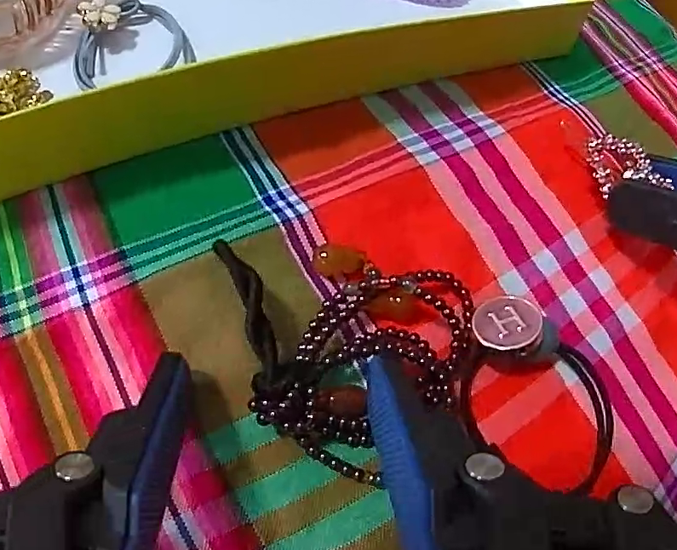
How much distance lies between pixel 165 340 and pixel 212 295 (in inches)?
0.67

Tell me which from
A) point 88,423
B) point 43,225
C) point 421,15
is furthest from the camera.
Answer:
point 421,15

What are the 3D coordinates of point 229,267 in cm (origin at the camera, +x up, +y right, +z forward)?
(0.2, -2.8, 13.5)

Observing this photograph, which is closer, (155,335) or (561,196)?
(155,335)

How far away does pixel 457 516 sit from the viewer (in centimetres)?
7.5

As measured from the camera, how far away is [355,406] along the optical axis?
0.125 meters

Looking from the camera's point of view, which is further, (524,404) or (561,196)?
(561,196)

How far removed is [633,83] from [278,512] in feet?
0.805

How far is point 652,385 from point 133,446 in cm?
15.3

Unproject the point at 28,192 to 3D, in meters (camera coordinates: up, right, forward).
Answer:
(0.024, -0.094, 0.138)

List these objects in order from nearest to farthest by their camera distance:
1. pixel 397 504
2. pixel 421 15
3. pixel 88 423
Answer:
1. pixel 397 504
2. pixel 88 423
3. pixel 421 15

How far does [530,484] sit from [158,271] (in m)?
0.104

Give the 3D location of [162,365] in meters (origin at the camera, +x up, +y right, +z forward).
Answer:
(-0.021, -0.039, 0.111)

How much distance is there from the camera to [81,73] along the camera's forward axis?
0.519 feet

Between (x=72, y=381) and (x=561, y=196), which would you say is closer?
(x=72, y=381)

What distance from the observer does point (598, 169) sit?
17.1cm

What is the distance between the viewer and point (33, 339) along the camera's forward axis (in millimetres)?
119

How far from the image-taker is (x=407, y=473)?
8.6 centimetres

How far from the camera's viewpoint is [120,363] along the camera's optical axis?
122mm

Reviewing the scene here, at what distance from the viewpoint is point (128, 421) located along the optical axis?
90 mm

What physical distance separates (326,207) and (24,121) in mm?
89

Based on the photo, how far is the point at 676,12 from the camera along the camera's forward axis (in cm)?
80.0

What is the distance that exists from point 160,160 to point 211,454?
8.9 centimetres
